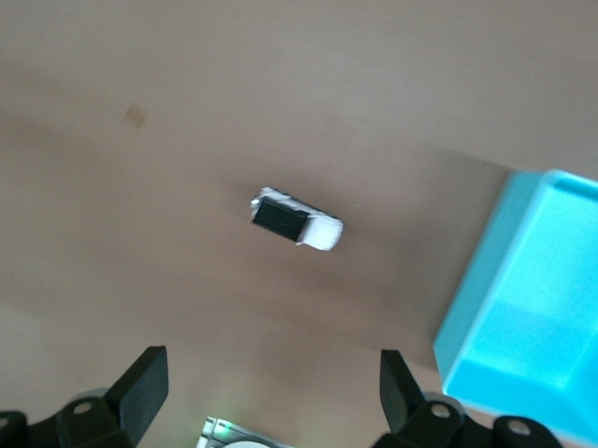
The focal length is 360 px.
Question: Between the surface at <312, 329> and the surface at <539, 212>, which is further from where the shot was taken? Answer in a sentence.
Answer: The more distant is the surface at <312, 329>.

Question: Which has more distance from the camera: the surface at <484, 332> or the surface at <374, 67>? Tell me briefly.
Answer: Farther: the surface at <484, 332>

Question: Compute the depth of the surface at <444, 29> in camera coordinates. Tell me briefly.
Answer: Estimated at 463mm.

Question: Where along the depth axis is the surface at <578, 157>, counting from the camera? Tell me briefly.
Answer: About 485mm.

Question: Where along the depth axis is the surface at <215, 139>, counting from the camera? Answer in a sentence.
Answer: The surface at <215, 139> sits about 528mm away.

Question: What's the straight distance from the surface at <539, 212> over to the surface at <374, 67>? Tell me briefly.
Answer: Best guess: 308mm.

